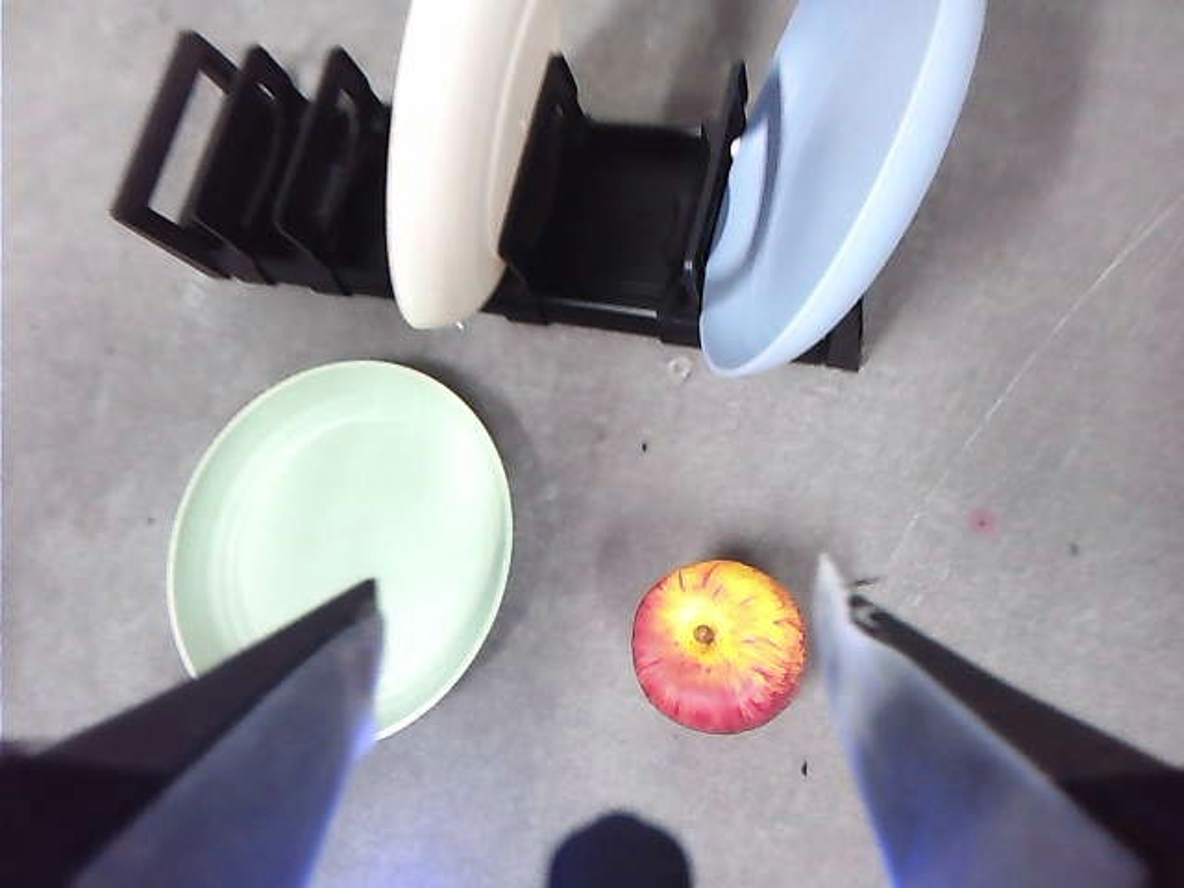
> How wide must the gripper open to fit around the apple, in cm? Just the number.
7.0
